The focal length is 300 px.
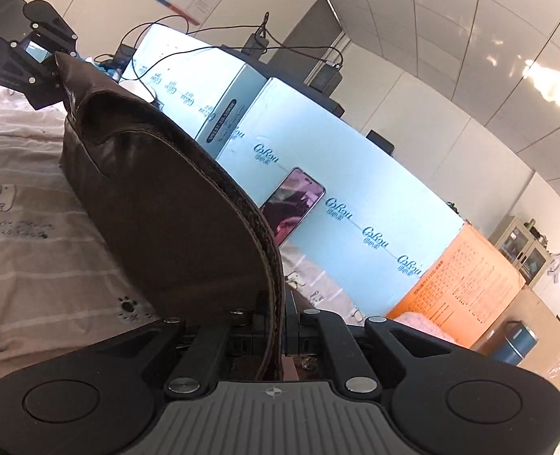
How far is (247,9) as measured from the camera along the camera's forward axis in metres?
2.398

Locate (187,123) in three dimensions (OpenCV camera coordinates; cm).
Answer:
(-21.2, -24.2, 65.0)

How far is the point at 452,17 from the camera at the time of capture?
1833 mm

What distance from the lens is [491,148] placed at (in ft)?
10.848

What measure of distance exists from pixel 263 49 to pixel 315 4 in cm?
326.7

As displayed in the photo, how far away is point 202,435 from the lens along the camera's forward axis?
1.60 inches

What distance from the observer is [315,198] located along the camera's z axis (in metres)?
0.545

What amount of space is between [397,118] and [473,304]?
388.9 centimetres

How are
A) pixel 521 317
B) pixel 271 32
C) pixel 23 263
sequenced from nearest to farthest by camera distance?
pixel 23 263 < pixel 521 317 < pixel 271 32

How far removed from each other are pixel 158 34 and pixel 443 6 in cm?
245.1

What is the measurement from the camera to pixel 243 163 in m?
0.592

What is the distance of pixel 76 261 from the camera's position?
240 mm

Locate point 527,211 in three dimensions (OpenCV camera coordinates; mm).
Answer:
(3362, -212, 3058)

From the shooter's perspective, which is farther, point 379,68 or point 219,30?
point 379,68

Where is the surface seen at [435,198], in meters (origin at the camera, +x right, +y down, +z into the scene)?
(0.289, -0.053, 0.509)

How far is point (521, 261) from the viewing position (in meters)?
2.875

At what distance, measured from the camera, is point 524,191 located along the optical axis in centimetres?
307.7

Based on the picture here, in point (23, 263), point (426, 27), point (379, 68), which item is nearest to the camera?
point (23, 263)

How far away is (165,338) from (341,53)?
16.078ft

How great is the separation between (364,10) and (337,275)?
11.804 ft

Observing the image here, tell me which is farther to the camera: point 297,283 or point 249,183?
point 249,183

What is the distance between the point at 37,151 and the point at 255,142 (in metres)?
0.399
